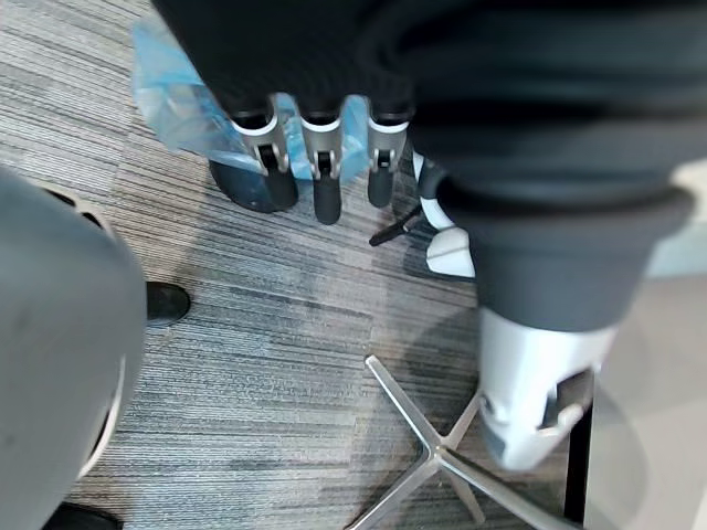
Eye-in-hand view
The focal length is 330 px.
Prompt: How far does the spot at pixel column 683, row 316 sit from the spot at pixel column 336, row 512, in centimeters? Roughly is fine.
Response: Around 80 cm.

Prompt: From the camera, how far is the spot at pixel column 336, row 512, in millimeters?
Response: Around 597 mm.

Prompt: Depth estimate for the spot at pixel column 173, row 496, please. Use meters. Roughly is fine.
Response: Around 0.50 m.

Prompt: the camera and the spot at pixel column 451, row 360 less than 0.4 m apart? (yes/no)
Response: No.

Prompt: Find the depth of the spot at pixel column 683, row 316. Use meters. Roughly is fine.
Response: Around 0.70 m.

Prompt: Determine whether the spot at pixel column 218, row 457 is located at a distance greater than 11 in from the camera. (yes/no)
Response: Yes.

